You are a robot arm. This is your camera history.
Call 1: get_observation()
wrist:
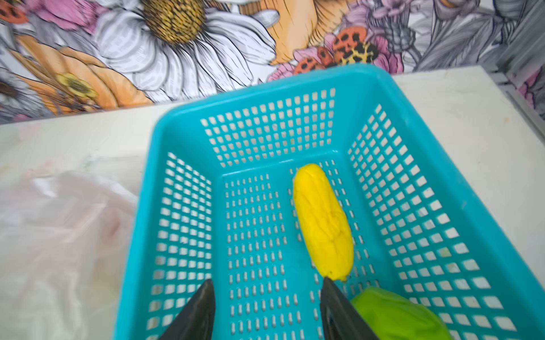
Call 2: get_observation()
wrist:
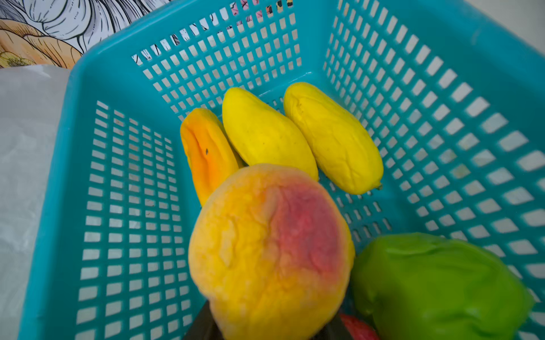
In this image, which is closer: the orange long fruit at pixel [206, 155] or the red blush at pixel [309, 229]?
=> red blush
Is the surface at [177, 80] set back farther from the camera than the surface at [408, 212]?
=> Yes.
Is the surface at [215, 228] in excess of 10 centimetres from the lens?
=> No.
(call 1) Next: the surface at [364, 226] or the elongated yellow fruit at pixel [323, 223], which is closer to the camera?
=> elongated yellow fruit at pixel [323, 223]
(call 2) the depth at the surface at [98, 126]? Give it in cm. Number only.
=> 15.8
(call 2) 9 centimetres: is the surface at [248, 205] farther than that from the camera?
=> No.
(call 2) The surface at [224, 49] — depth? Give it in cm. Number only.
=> 20.3
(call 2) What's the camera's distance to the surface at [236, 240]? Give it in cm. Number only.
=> 6.3
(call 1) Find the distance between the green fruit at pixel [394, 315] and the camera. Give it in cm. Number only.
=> 14.5
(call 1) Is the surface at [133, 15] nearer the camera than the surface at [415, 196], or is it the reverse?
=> surface at [415, 196]
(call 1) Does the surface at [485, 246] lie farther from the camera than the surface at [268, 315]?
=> No.
